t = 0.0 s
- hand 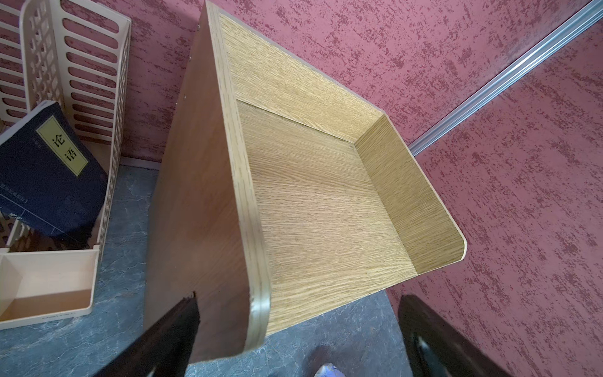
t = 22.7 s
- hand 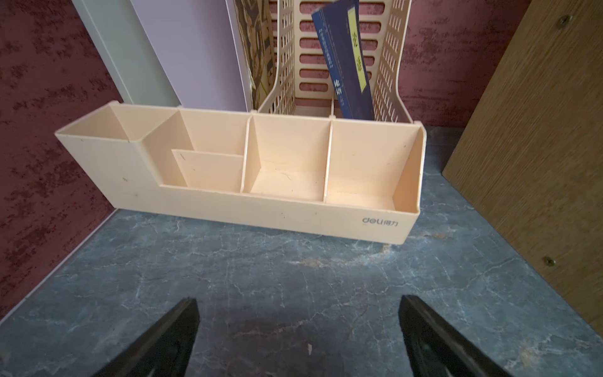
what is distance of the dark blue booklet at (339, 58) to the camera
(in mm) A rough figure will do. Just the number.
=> 227
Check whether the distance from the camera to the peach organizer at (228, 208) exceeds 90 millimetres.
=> yes
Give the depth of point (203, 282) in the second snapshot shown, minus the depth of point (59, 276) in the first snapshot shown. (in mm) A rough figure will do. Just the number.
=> -125
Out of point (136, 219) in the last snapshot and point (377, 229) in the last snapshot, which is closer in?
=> point (377, 229) in the last snapshot
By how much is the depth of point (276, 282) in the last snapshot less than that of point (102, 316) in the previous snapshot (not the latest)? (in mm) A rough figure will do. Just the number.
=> 143
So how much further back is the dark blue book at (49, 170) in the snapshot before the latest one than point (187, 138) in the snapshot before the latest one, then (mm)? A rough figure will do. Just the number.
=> 90
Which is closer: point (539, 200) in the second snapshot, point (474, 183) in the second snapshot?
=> point (539, 200) in the second snapshot
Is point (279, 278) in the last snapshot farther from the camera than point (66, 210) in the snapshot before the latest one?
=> no
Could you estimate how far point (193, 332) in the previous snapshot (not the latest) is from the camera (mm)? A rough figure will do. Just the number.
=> 92
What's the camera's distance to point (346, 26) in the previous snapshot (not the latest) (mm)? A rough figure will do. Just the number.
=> 389
